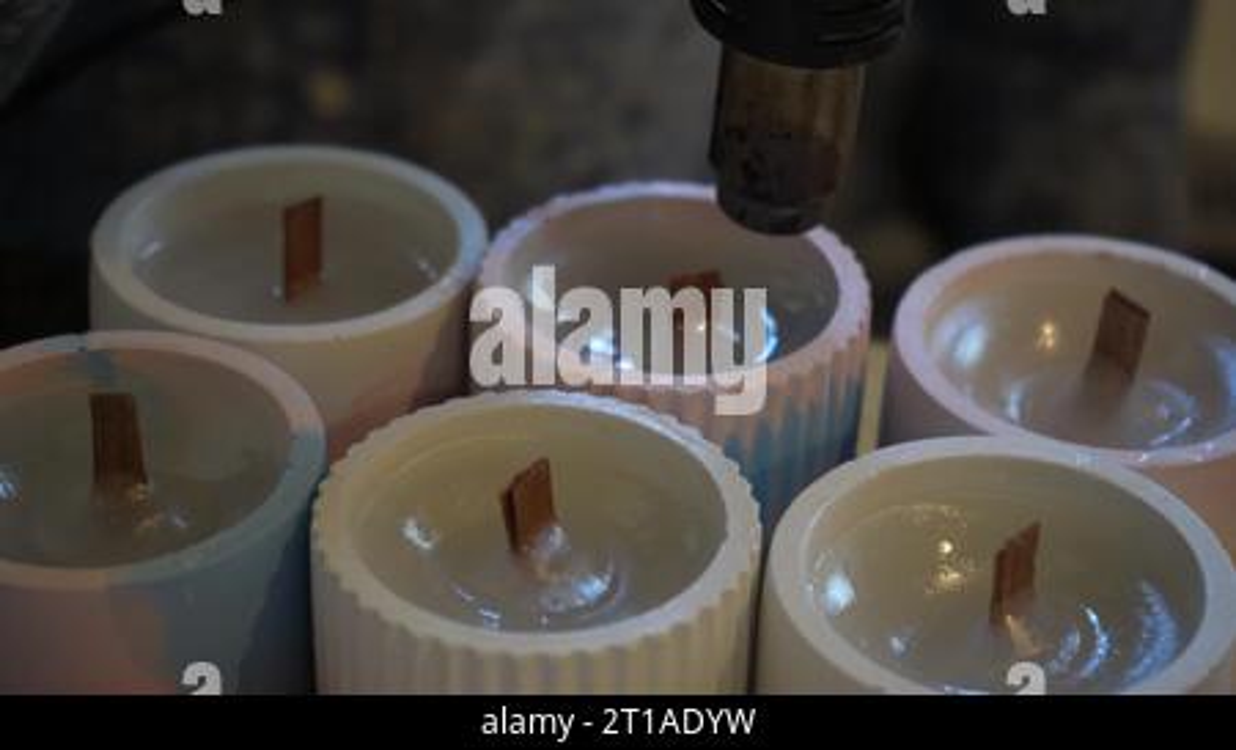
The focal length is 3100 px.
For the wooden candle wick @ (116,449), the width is 0.9cm.
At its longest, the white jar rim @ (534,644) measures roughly 7.6cm.
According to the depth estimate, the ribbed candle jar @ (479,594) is 55.7cm from the camera.
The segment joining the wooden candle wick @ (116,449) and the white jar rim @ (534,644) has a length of 10.2cm.
